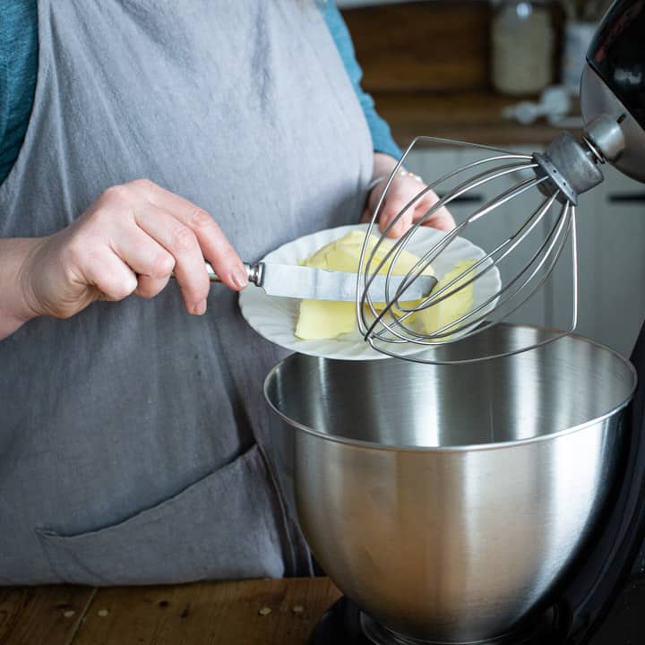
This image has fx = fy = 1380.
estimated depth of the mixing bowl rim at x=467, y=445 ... 75.0 centimeters
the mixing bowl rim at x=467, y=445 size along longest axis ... 18.6 centimeters
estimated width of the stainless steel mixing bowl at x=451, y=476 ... 18.6 centimeters
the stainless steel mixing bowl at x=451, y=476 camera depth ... 73.3 centimeters
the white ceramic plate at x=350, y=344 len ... 17.5 centimeters
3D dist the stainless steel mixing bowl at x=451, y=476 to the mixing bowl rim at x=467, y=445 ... 2.5 centimeters
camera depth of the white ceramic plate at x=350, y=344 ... 89.3 centimeters
